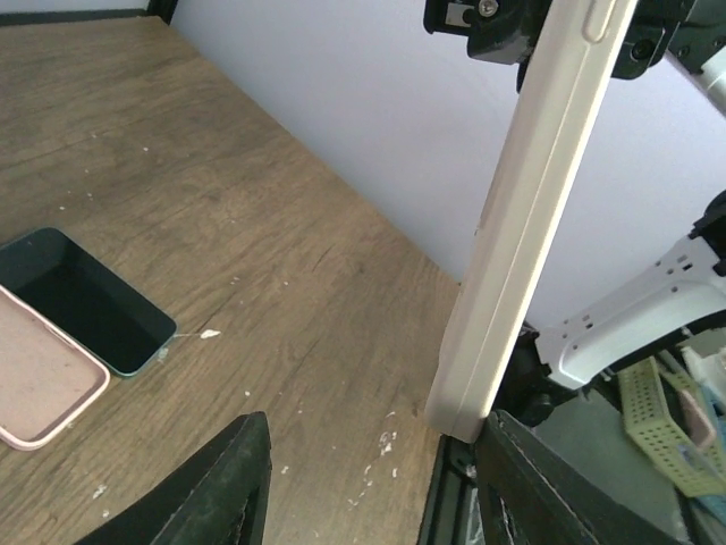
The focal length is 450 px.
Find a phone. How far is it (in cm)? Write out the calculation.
Position in the image: (47, 269)
Edges: (11, 243), (154, 354)
Apparent size = √((154 - 11)² + (354 - 243)²) = 181 px
Actual size ≈ 14.7 cm
Distance from the camera = focal length × actual size / apparent size = 450 × 14.7 / 181 = 36.5 cm
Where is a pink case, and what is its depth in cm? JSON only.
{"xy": [53, 377], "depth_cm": 33.0}
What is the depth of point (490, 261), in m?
0.089
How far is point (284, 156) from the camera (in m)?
0.699
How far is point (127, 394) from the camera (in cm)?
35.9
